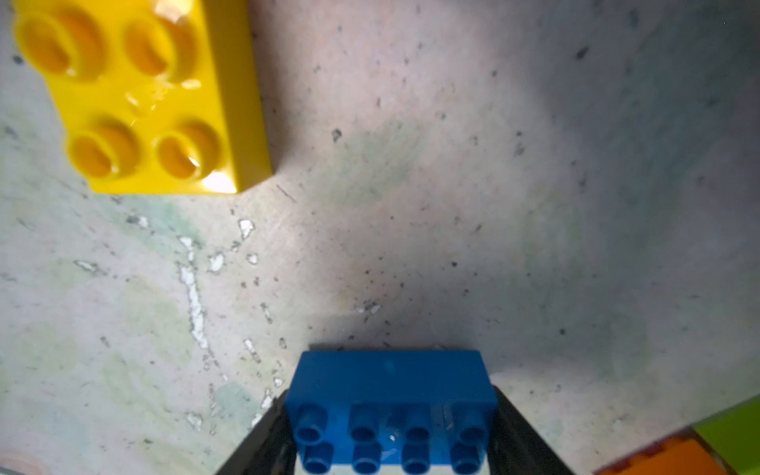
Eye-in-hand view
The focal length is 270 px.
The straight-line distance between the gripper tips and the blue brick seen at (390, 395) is 1.8 cm.
